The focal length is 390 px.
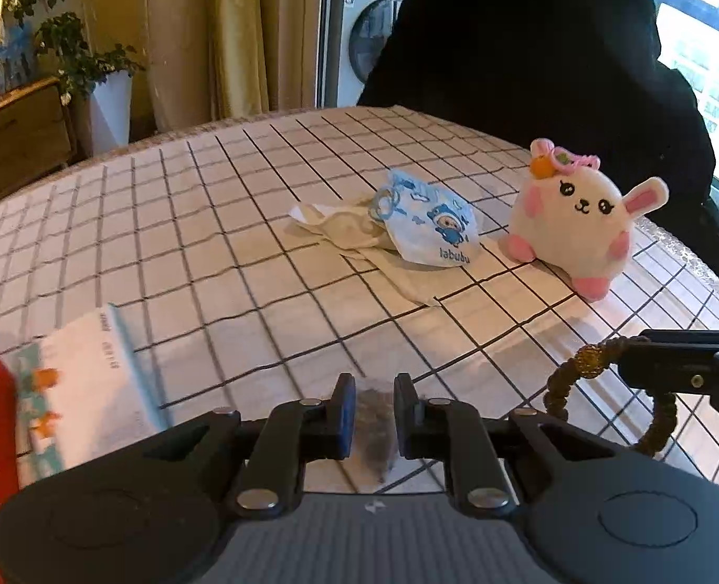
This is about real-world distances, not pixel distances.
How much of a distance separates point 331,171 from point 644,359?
1.117 ft

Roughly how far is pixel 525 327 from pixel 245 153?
1.154 feet

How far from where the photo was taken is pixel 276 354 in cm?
23.1

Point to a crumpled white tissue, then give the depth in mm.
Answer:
[341,226], 307 mm

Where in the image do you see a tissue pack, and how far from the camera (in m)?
[84, 381], 0.178 m

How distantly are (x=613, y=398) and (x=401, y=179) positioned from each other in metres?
0.242

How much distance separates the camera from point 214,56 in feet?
4.102

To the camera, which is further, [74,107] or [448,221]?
[74,107]

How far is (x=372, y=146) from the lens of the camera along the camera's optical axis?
1.489 ft

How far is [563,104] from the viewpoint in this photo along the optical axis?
1.586 ft

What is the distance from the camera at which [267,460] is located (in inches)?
2.91

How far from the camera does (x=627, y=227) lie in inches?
9.53

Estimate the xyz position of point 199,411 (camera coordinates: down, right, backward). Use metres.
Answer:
(0.066, -0.089, -0.199)

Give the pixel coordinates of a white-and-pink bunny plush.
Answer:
(582, 218)

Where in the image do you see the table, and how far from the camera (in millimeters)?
(178,234), 312 millimeters

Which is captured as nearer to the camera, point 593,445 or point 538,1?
point 593,445

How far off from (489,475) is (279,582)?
44 millimetres

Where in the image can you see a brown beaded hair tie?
[603, 391]

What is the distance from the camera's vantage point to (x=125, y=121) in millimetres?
1325

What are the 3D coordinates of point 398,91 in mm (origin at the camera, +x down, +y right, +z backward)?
(-346, 64, -614)

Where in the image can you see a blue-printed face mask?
[430, 226]

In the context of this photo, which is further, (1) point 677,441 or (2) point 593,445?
(1) point 677,441

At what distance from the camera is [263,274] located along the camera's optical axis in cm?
28.0
